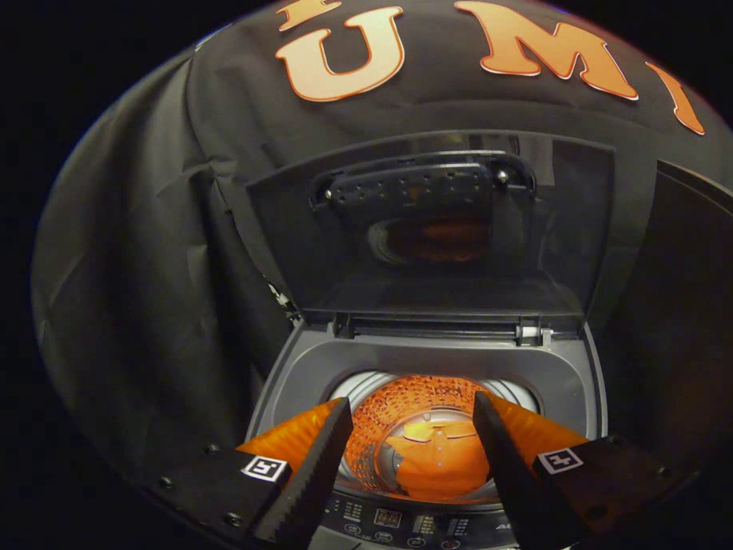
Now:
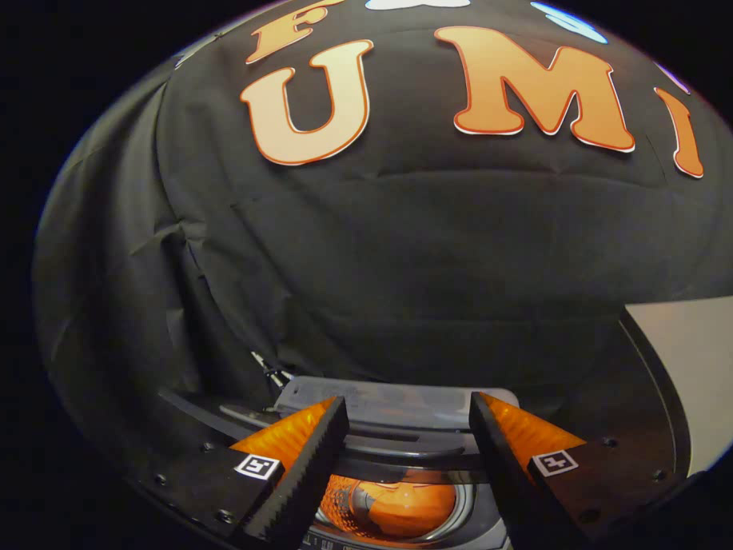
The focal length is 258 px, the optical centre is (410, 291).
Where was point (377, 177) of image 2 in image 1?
[414, 105]
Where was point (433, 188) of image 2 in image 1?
[467, 113]
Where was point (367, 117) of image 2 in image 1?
[403, 59]
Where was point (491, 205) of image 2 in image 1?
[519, 128]
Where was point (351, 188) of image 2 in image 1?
[389, 114]
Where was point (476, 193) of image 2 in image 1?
[505, 118]
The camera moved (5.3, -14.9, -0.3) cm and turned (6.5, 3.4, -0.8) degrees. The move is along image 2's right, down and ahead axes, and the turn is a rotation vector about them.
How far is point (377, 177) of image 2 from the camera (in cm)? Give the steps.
In image 1: (414, 105)
Lens distortion: too large to triangulate
Depth by eye ≈ 45.0 cm
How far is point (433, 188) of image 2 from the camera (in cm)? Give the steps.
In image 1: (467, 113)
Lens distortion: too large to triangulate
Depth by eye ≈ 44.7 cm
